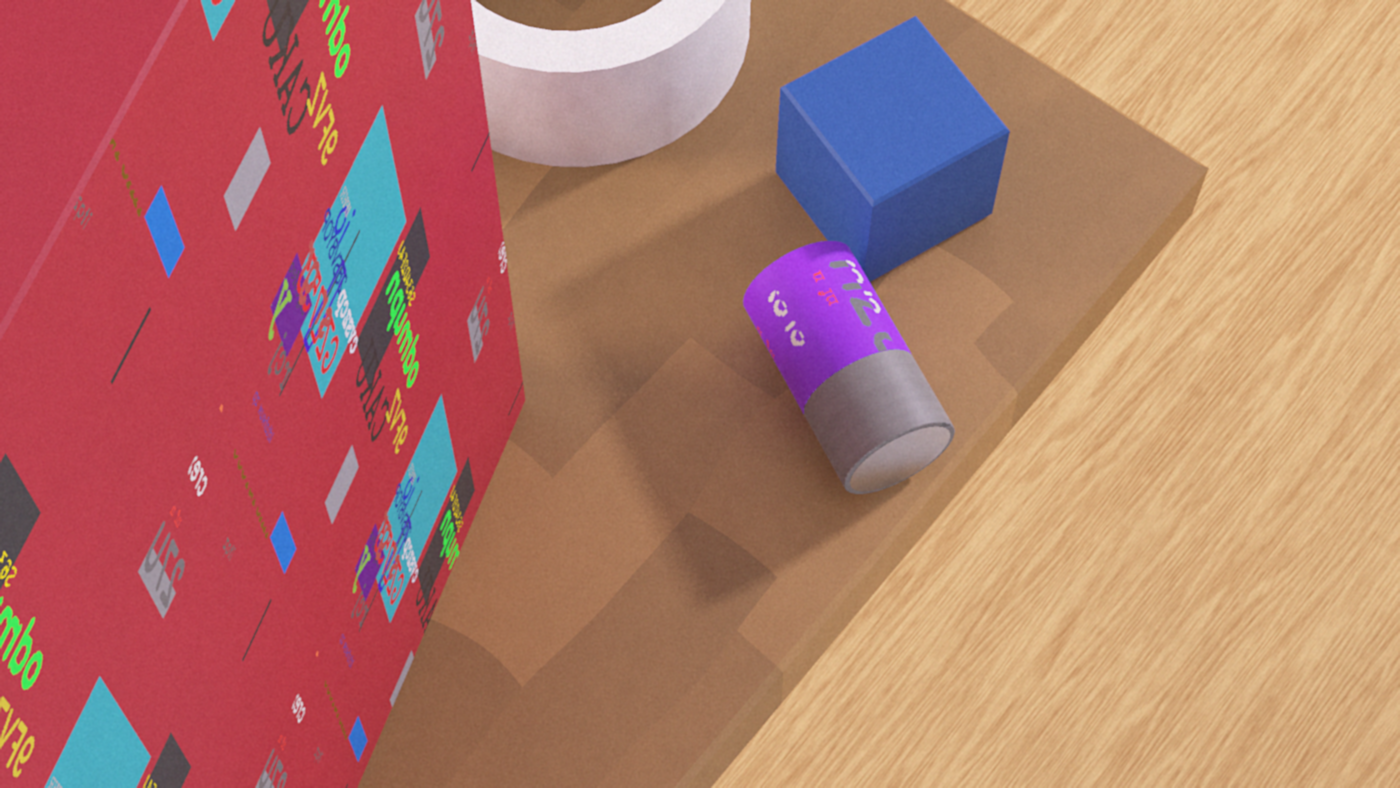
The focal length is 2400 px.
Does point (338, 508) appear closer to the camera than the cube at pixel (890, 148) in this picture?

Yes.

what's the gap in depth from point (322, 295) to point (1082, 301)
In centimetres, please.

21.4 centimetres.

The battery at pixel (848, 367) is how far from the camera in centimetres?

The depth is 62.8 centimetres.

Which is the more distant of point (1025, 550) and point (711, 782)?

Point (1025, 550) sits farther back.

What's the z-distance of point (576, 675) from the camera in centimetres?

Approximately 62.3 centimetres.

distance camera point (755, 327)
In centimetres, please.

67.0 centimetres or so.

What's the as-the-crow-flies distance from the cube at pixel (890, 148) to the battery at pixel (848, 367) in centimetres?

It comes to 6.2 centimetres.

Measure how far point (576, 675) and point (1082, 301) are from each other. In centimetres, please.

My estimate is 17.8 centimetres.

